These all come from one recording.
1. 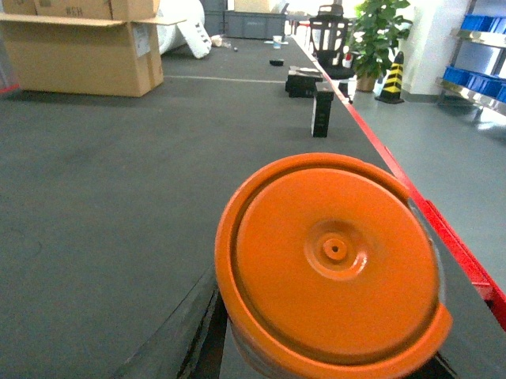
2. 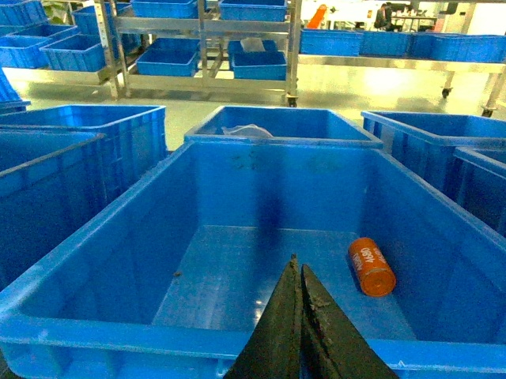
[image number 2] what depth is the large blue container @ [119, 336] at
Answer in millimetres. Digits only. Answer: 147
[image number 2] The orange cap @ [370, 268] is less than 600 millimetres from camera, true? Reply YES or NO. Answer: YES.
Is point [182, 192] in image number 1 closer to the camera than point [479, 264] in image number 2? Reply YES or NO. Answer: NO.
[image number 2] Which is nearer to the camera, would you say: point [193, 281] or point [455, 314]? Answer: point [455, 314]
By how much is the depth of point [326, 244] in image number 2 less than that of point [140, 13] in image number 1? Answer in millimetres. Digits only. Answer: 576
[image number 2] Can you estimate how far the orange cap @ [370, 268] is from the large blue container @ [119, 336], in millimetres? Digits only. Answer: 331
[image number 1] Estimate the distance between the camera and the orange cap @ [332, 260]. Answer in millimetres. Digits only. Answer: 65
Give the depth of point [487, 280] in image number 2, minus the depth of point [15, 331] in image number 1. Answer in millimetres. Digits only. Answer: -119
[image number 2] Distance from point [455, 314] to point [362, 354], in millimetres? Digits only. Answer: 272
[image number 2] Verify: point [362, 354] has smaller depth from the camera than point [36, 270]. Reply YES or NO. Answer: YES.
